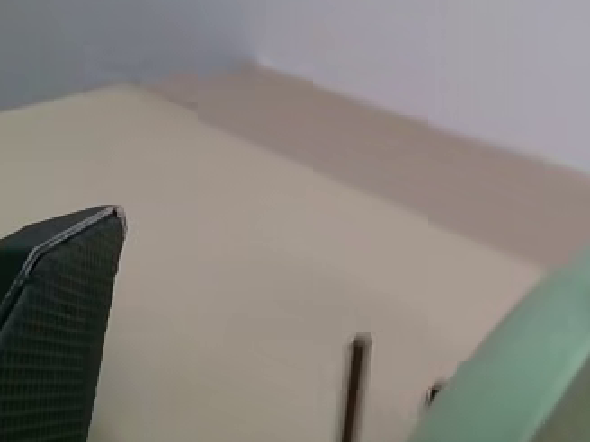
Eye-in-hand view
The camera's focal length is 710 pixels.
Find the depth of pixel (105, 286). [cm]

9.5 cm

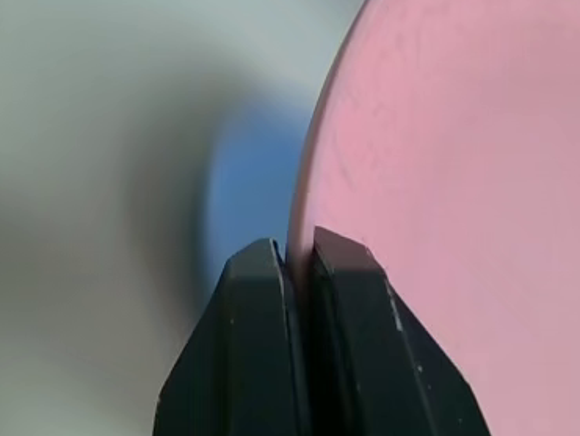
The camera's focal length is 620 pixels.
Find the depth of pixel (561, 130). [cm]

15.8 cm

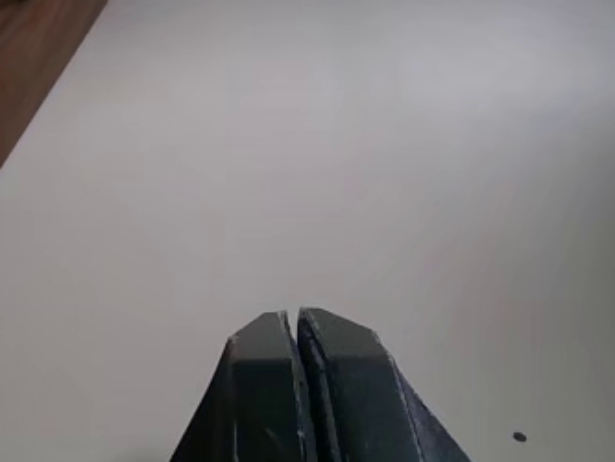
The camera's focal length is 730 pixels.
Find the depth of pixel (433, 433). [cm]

7.2 cm

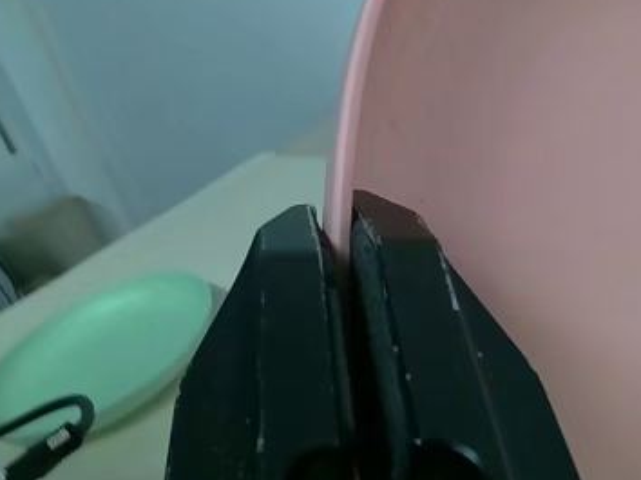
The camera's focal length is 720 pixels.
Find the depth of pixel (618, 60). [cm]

13.5 cm

